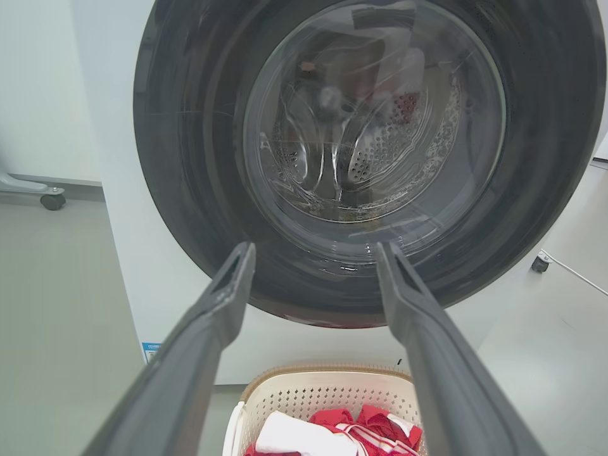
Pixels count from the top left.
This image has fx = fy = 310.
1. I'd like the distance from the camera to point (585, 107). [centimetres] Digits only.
30.8
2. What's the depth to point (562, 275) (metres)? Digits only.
1.140
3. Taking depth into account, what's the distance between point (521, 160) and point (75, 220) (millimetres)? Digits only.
1235
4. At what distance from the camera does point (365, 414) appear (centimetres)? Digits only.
49.0
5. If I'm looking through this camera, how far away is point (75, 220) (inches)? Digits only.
41.0
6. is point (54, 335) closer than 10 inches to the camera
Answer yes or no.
No.
